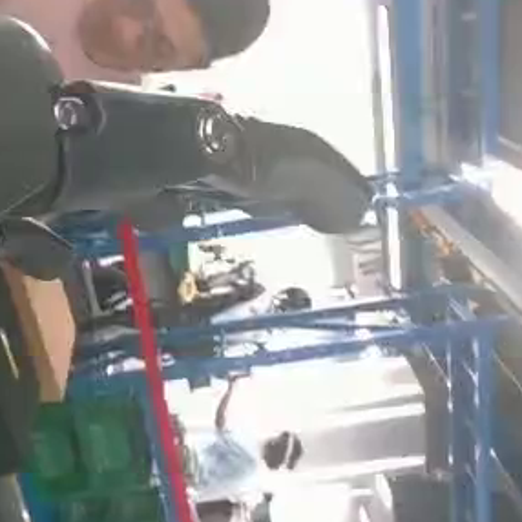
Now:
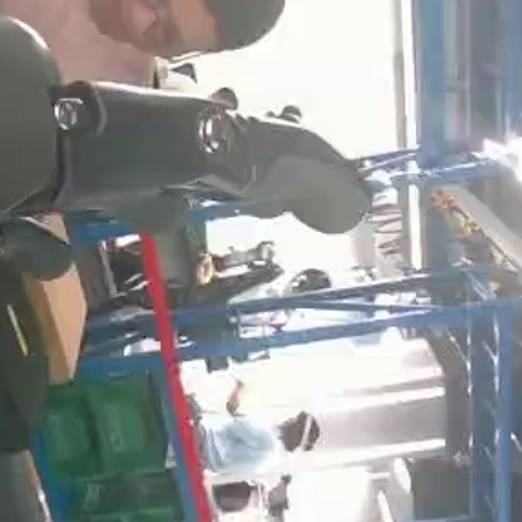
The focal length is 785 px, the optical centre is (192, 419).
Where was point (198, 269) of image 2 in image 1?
[181, 288]
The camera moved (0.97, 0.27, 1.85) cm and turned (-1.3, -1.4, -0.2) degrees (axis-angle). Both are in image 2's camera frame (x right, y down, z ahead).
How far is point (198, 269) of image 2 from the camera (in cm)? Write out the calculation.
Same point in image 1: (181, 288)
Lens distortion: small
With the camera's turn undone = (181, 288) rotated by (1.3, 1.4, 0.2) degrees = (201, 270)
Parallax in x = 201 - 198 = 3 px, too small to triangulate
Depth ≈ 323.8 cm
